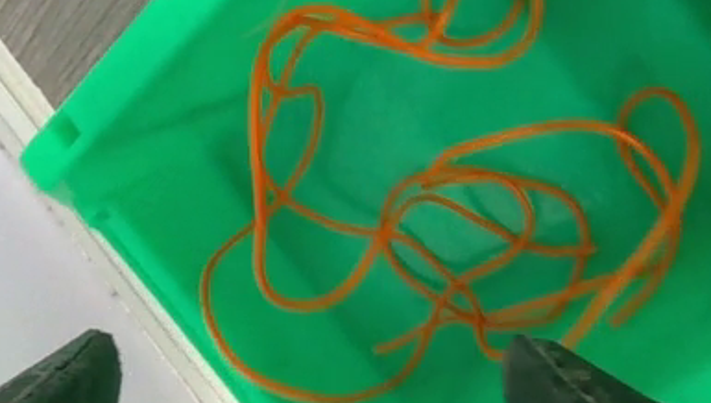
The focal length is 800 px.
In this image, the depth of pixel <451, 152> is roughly 8.5 inches.
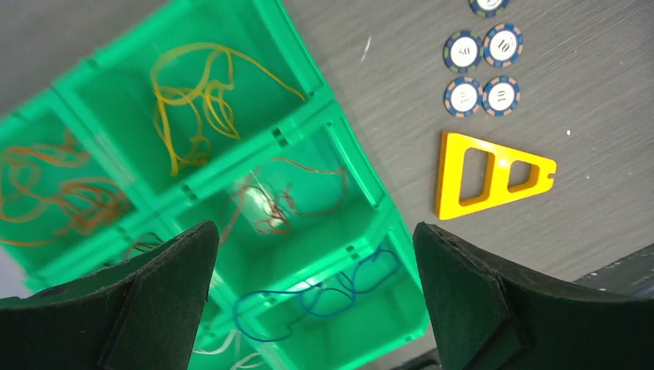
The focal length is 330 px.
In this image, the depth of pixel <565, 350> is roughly 2.4 inches.
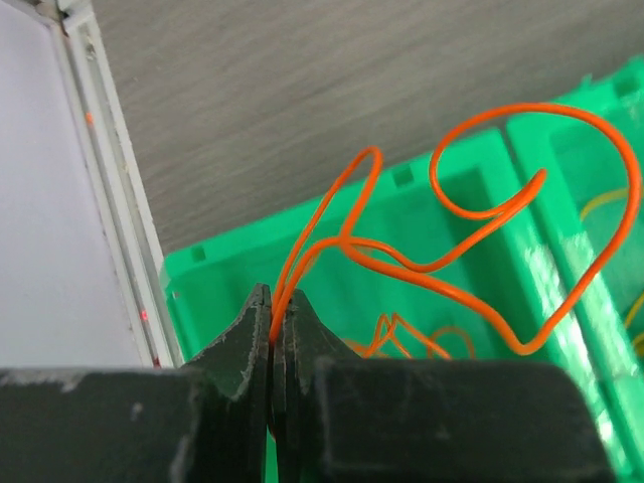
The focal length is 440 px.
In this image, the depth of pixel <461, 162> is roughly 6.1 inches.
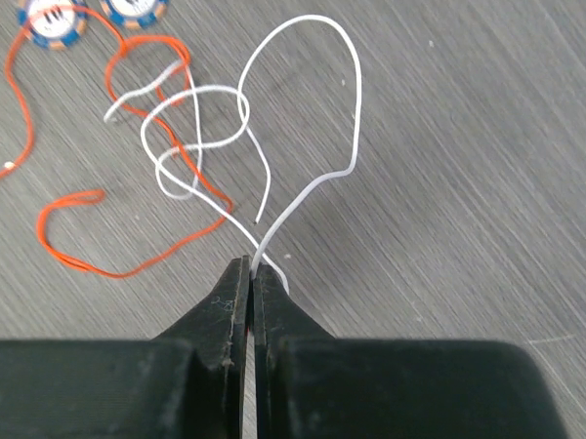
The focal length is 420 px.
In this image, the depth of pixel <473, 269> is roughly 10.3 inches.
